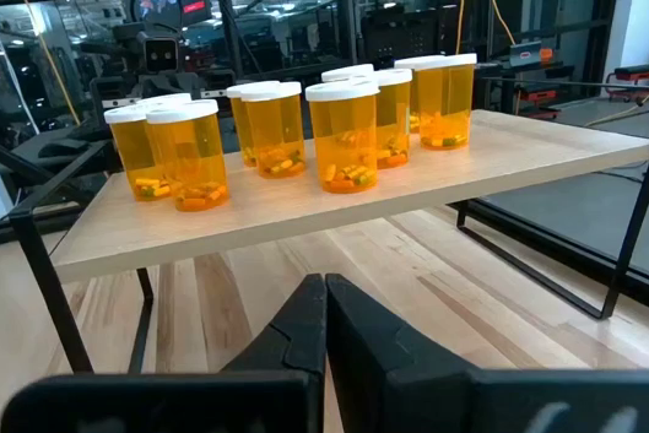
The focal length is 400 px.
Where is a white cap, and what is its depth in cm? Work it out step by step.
Pixel: (189, 111)
Edges: (146, 118), (217, 106)
Apparent size = √((217 − 146)² + (118 − 106)²) = 72 px
Actual size ≈ 4.4 cm
Distance = focal length × actual size ÷ apparent size = 400 × 4.4 ÷ 72 = 24.4 cm
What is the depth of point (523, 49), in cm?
269.6
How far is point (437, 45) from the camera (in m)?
2.397
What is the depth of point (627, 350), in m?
0.295
